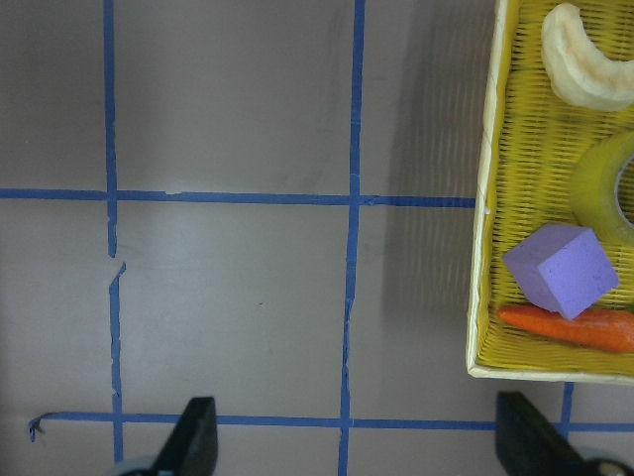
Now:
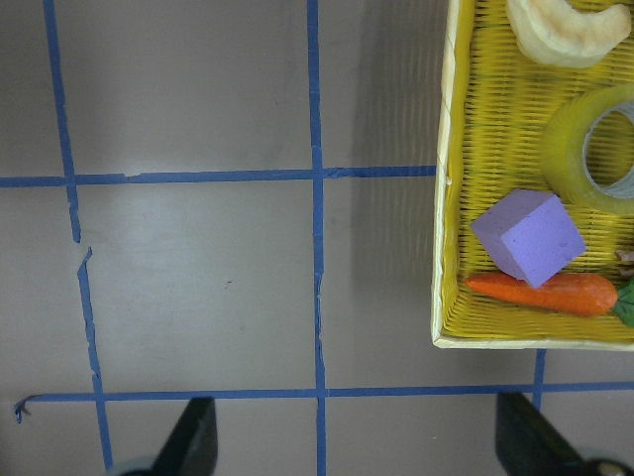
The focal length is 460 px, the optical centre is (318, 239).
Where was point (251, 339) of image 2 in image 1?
[277, 363]
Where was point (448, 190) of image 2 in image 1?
[486, 220]
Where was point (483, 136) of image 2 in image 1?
[516, 171]
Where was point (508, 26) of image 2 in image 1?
[543, 70]
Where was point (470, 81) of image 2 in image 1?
[504, 119]
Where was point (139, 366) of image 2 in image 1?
[161, 386]
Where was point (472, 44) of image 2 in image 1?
[507, 84]
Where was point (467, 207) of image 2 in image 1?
[499, 239]
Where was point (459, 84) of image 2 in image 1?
[497, 120]
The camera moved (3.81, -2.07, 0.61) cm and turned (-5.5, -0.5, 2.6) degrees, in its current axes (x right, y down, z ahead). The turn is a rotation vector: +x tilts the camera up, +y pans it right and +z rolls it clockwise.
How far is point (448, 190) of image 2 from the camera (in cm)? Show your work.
Match in image 1: (486, 220)
Lens distortion: small
Corrected for the turn = (486, 220) rotated by (5.5, 0.5, -2.6) degrees = (490, 168)
Disparity in x = 490 − 448 = 42 px
Pixels from centre = 490 − 318 = 172 px
Depth = (focal length × move right − pixels from centre × move ahead) / disparity = (460 × 3.81 − 172 × 0.61) / 42 = (1752.6 − 104.92) / 42 = 1647.68 / 42 = 39.2 cm
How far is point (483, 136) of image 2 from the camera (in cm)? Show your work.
Match in image 1: (516, 171)
Lens distortion: small
Corrected for the turn = (516, 171) rotated by (5.5, 0.5, -2.6) degrees = (520, 115)
Disparity in x = 520 − 483 = 37 px
Pixels from centre = 520 − 318 = 202 px
Depth = (focal length × move right − pixels from centre × move ahead) / disparity = (460 × 3.81 − 202 × 0.61) / 37 = (1752.6 − 123.22) / 37 = 1629.38 / 37 = 44.0 cm
